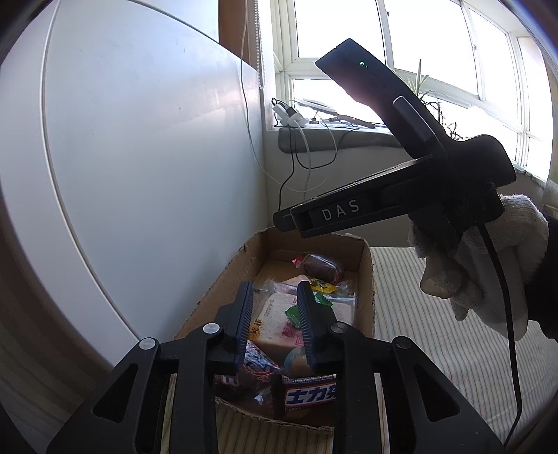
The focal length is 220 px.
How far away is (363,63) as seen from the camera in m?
0.08

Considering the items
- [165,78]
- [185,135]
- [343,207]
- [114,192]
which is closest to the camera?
[343,207]

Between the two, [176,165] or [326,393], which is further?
[176,165]

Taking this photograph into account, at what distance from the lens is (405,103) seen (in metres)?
0.07

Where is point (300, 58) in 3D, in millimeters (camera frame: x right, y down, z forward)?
(160, -1087, 1017)

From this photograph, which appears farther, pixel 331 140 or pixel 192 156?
pixel 331 140

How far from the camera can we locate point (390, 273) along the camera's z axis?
313mm

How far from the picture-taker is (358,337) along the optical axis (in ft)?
0.23

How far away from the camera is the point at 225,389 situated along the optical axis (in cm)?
15.9

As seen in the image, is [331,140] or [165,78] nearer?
[165,78]

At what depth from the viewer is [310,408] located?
137 millimetres

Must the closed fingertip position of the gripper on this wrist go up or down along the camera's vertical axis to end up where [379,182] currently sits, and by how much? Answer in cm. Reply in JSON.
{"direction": "up", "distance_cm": 5.7}

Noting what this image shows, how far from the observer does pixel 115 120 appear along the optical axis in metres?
0.12

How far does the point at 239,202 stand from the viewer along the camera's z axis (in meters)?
0.44

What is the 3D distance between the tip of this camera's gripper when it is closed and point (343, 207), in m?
0.07

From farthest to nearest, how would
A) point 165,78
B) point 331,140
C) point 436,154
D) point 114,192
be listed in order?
point 331,140 → point 165,78 → point 114,192 → point 436,154

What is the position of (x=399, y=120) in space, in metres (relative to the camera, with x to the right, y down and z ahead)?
(0.060, -0.054, 0.080)

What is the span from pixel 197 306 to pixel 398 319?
9.81 inches

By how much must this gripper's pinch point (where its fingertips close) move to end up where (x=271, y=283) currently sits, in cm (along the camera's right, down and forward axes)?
(-0.3, 2.6, 12.2)

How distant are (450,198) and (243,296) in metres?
0.11

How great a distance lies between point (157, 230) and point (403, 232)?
29.88 inches

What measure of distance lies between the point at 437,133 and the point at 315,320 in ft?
0.33

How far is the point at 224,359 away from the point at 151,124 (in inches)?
7.93

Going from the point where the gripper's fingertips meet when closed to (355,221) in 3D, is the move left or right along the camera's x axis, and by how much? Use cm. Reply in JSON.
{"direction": "right", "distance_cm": 3.9}

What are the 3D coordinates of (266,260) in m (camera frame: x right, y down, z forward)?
(-0.013, 0.048, 0.357)

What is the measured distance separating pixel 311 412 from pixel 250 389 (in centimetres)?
5.9

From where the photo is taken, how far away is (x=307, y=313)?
0.09 meters
